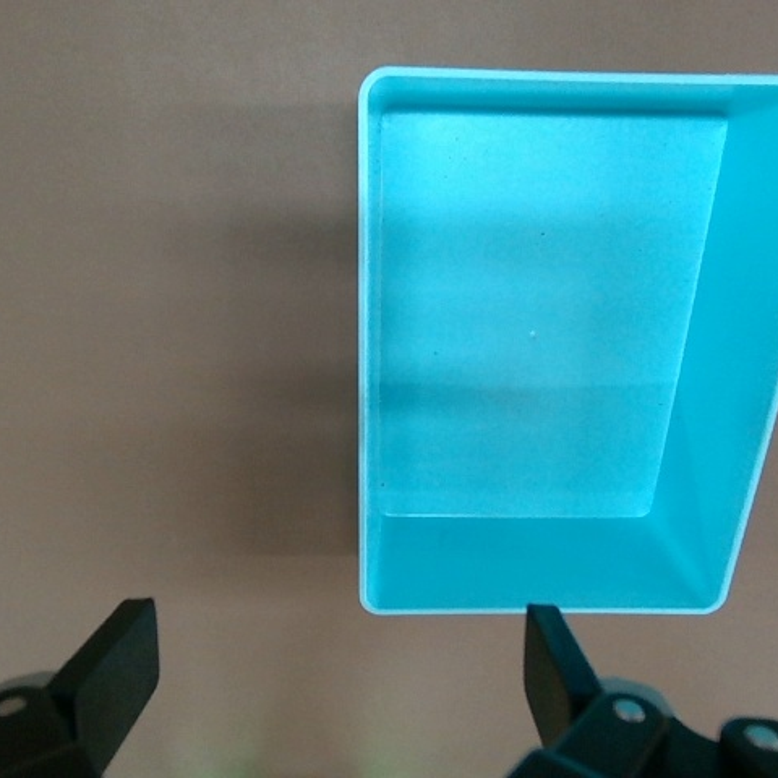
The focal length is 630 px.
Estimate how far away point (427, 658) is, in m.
0.552
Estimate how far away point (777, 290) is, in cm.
35.3
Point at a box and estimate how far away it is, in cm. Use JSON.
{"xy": [709, 559], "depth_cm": 41.9}
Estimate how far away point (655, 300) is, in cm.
43.6
